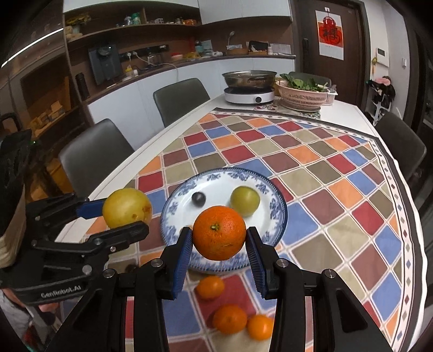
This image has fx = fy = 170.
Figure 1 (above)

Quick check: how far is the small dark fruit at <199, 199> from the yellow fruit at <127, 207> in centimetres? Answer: 17.4 centimeters
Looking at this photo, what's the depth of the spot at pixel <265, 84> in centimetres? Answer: 60.2 centimeters
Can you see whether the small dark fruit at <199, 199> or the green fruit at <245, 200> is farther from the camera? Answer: the small dark fruit
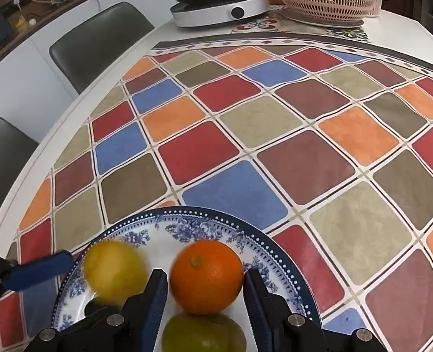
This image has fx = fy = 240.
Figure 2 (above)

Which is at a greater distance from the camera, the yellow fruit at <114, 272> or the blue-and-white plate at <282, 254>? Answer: the blue-and-white plate
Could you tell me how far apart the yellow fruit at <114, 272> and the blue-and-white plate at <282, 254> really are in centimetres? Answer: 10.5 centimeters
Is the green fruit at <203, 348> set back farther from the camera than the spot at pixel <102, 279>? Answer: nope
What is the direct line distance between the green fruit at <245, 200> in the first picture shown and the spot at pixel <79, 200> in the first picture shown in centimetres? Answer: 21.7 centimeters
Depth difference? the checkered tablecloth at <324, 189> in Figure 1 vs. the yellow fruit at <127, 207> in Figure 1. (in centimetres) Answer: 16.5 centimeters
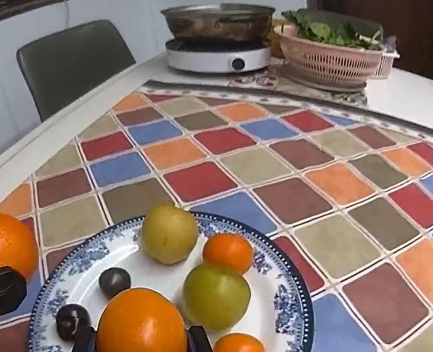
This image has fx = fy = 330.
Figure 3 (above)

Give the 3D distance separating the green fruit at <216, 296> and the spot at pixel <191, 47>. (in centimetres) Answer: 61.8 centimeters
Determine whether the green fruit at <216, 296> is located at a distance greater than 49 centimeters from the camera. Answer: nope
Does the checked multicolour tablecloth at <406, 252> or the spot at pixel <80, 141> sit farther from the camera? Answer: the spot at pixel <80, 141>
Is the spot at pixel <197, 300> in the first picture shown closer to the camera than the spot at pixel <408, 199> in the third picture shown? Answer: yep
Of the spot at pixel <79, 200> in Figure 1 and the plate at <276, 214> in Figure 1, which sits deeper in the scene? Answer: the plate at <276, 214> in Figure 1
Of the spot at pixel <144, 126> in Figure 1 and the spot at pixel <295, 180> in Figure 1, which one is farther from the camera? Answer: the spot at pixel <144, 126> in Figure 1
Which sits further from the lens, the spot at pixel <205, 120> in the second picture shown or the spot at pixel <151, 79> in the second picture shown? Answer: the spot at pixel <151, 79> in the second picture shown
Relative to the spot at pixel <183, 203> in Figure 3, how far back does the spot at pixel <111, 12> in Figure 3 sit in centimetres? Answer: 107.7 centimeters
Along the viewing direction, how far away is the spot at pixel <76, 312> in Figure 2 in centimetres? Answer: 15.0 centimeters
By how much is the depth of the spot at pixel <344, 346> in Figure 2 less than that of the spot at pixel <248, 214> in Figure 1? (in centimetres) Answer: 19.3 centimeters
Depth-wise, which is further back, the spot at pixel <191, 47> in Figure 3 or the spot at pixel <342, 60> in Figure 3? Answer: the spot at pixel <191, 47> in Figure 3
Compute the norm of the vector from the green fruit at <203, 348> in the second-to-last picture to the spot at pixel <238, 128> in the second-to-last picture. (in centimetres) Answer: 20.4 centimeters
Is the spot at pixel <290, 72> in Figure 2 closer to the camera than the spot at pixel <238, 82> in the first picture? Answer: yep
